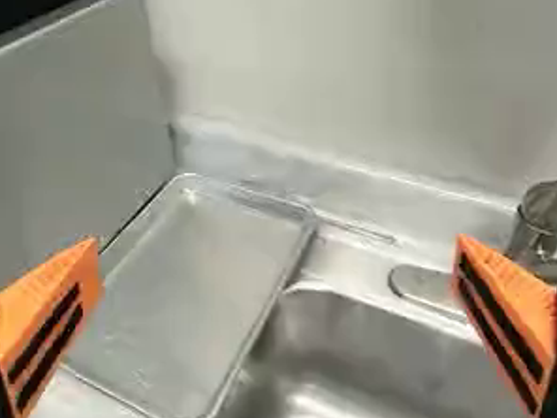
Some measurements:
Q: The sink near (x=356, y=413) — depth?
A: Roughly 669 mm from the viewpoint.
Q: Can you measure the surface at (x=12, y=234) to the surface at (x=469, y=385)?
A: About 546 mm, straight-line.
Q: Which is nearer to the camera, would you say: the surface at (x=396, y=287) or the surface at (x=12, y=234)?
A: The surface at (x=12, y=234) is closer.
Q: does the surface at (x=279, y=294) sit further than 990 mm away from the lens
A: no
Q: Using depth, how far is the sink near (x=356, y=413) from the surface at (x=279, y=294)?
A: I get 230 mm.
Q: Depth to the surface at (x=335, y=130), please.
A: 611 mm from the camera.
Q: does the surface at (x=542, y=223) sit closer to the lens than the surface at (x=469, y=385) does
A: yes
